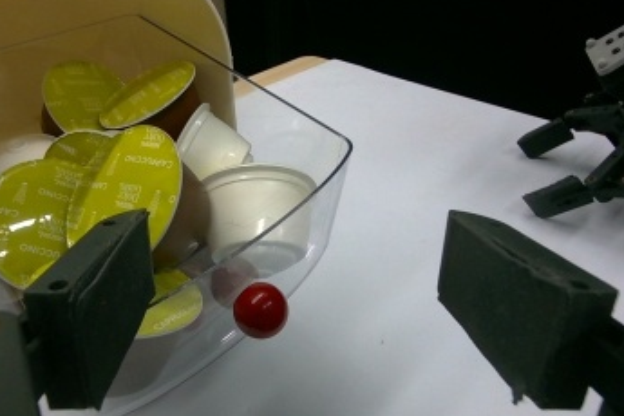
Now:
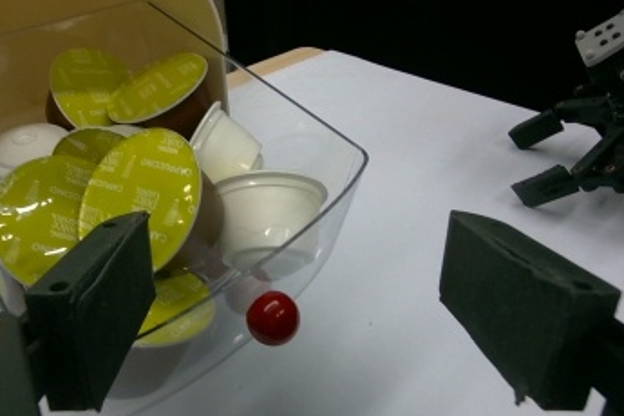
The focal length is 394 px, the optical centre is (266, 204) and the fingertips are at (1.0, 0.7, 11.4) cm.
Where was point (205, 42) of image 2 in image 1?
[198, 51]
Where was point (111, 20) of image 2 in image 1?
[103, 30]
